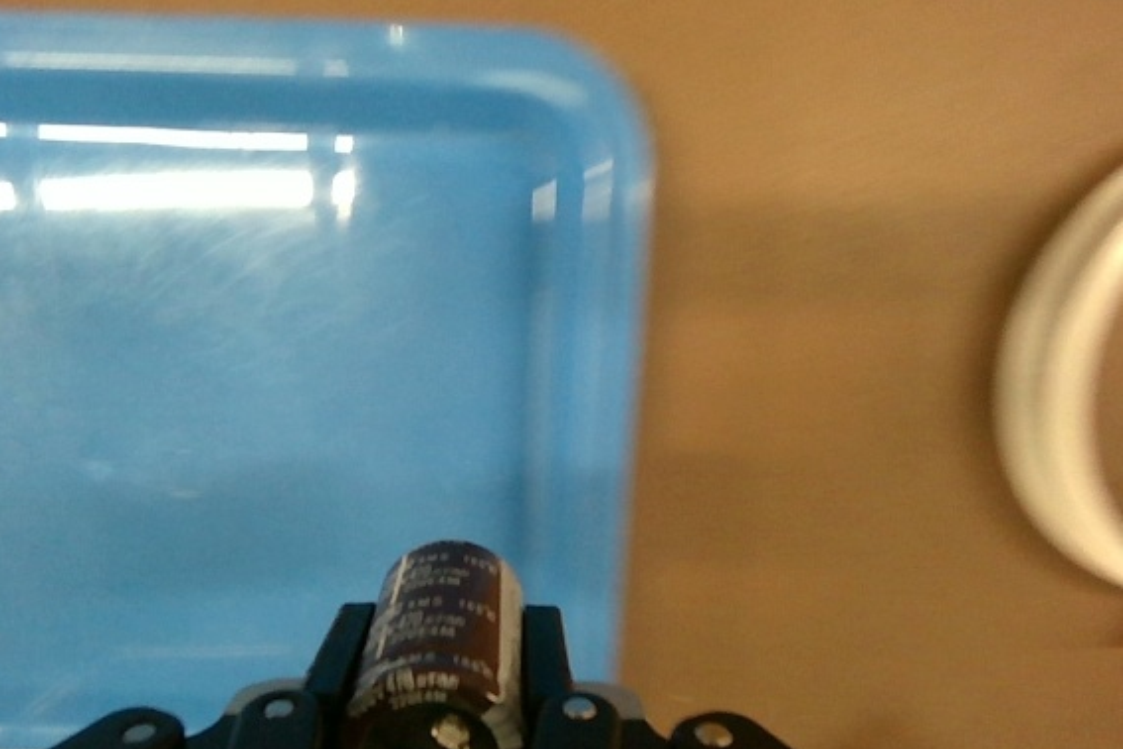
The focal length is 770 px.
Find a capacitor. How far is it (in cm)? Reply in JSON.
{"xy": [434, 720], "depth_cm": 11.7}
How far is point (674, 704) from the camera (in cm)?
27.5
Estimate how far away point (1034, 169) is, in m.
0.235
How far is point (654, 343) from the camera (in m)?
0.246
